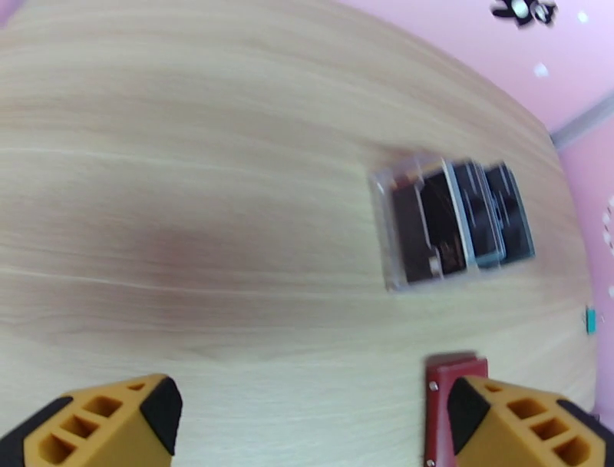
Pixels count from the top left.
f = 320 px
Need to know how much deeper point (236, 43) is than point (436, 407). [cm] 5 cm
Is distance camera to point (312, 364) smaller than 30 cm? yes
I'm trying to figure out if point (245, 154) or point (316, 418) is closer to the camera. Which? point (316, 418)
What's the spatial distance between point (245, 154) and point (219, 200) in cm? 4 cm
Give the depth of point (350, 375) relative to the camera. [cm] 22 cm
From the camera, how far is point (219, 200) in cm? 22 cm
